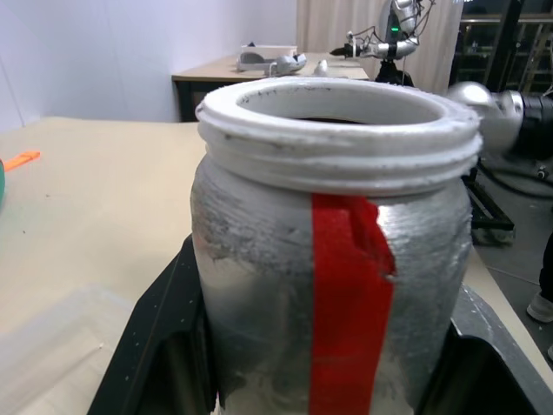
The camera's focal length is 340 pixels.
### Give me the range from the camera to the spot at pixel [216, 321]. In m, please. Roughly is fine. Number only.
0.06

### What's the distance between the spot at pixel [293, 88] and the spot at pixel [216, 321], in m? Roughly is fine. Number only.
0.05

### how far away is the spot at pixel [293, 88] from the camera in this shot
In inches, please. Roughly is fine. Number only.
3

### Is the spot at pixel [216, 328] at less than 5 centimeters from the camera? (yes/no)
no

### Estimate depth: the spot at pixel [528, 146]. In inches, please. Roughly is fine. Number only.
13

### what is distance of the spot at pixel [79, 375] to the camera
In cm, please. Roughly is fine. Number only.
21

